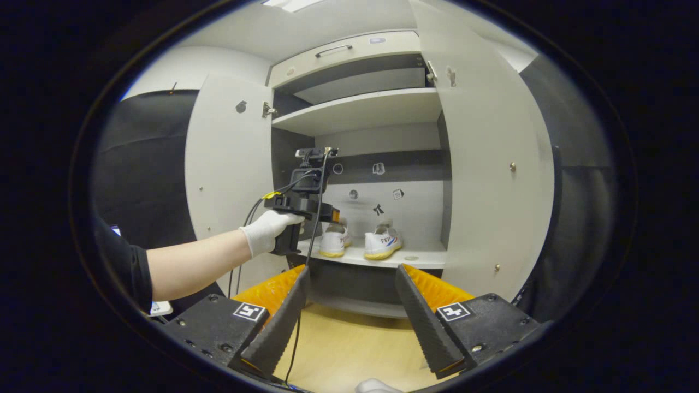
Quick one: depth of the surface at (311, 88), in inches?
That's 19.3 in.

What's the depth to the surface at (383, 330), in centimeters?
Roughly 41.8 cm from the viewpoint.

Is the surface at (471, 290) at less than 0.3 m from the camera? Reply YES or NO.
YES

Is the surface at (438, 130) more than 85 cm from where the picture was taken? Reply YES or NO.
NO

